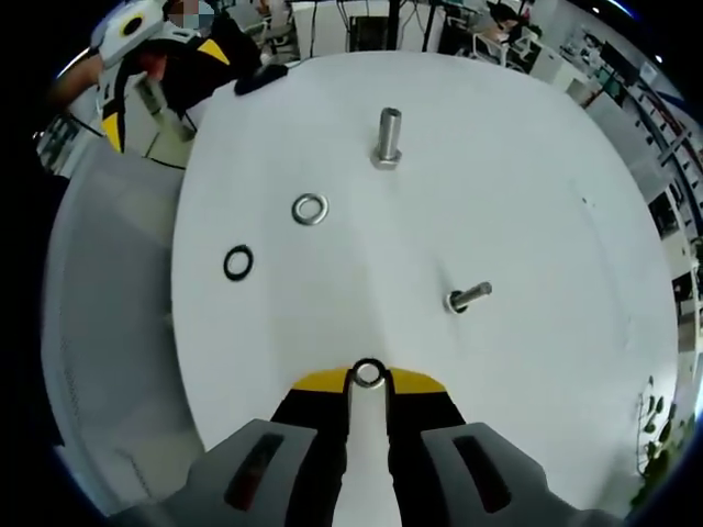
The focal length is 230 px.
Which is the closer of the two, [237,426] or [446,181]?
[237,426]

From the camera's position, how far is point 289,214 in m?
0.213

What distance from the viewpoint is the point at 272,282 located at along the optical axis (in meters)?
0.192

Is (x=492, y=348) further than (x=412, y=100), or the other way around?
(x=412, y=100)

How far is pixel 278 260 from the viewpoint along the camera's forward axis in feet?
0.651

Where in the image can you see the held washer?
[359,372]

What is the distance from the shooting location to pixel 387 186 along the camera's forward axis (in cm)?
22.4

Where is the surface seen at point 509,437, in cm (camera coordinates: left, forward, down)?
(-14.3, 14.5, 16.2)

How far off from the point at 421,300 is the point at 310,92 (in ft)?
1.133

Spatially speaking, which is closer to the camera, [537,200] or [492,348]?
[492,348]

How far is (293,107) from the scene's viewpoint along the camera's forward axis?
0.273m

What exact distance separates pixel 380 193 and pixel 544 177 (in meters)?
0.256

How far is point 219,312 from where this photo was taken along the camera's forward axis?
0.601ft

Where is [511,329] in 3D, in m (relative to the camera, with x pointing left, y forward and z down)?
(-0.140, 0.179, 0.057)

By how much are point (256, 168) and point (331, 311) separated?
18.5cm

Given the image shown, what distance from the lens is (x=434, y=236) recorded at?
20.6 centimetres

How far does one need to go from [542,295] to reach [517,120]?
330 mm

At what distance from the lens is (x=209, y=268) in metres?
0.196
